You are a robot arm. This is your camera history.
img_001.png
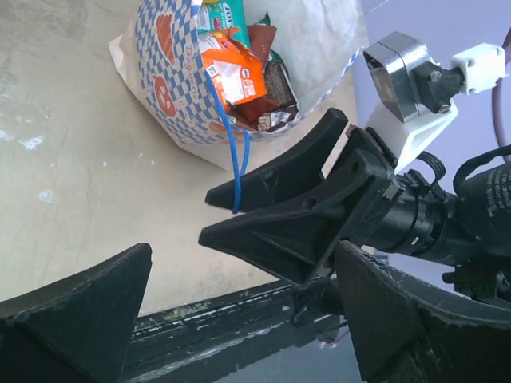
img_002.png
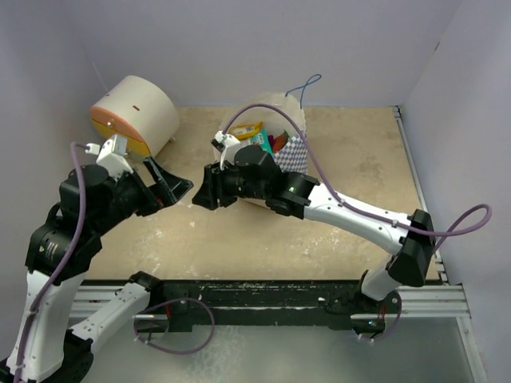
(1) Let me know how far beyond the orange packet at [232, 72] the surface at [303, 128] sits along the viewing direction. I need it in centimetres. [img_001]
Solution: 32.5 cm
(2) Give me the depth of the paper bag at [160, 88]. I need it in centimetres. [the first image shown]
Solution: 39.3 cm
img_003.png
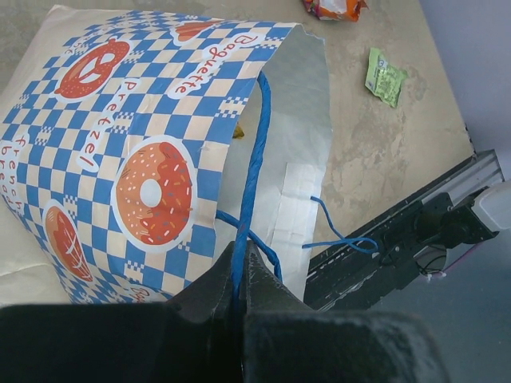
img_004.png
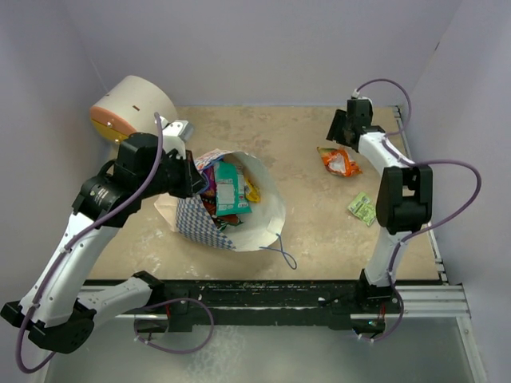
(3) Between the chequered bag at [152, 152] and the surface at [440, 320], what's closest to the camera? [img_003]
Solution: the chequered bag at [152, 152]
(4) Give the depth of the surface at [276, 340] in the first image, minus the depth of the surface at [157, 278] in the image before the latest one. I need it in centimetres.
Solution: 44.7 cm
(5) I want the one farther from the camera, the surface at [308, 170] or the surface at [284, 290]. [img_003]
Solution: the surface at [308, 170]
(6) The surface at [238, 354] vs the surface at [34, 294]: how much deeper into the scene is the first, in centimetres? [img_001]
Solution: 45.7 cm
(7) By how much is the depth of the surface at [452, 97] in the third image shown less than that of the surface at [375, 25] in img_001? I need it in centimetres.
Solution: 22.4 cm
